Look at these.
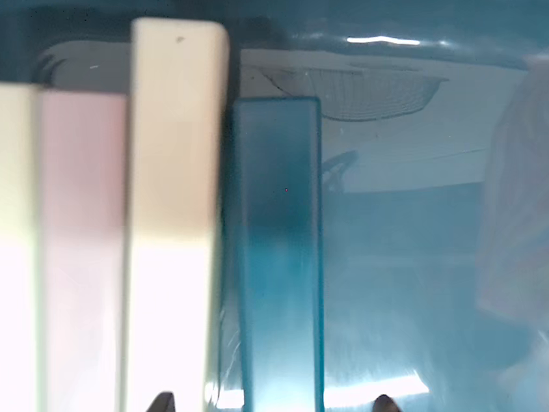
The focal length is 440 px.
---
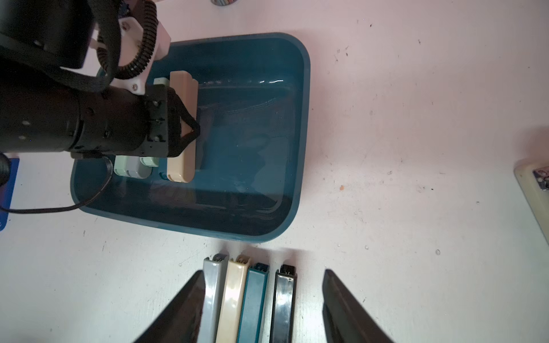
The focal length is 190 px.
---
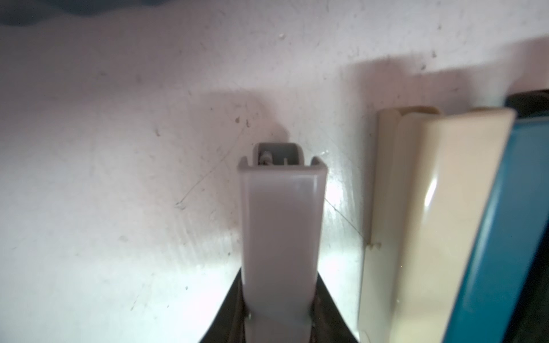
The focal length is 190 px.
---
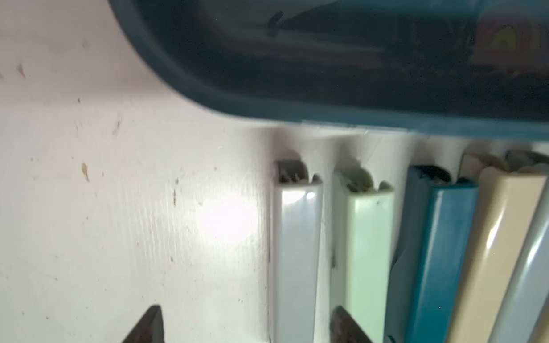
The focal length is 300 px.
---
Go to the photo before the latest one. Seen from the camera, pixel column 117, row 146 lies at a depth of 3.4 inches.
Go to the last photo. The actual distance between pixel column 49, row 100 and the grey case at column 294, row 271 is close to 6.7 inches.
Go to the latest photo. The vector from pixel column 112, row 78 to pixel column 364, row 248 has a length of 6.7 inches.
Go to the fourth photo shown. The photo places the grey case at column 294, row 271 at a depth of 7.1 inches.
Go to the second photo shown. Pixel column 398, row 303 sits 9.1 inches from the camera.
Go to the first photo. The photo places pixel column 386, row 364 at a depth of 7.2 inches.
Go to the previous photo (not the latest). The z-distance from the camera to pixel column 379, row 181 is 3.5 inches.
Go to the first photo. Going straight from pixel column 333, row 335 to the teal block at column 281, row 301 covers 1.9 inches.
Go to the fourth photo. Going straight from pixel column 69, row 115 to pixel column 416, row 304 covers 9.4 inches.
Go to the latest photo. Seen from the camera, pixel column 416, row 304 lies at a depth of 8.0 inches.
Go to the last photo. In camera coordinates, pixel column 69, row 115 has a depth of 6.4 inches.
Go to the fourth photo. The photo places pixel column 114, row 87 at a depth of 6.3 inches.
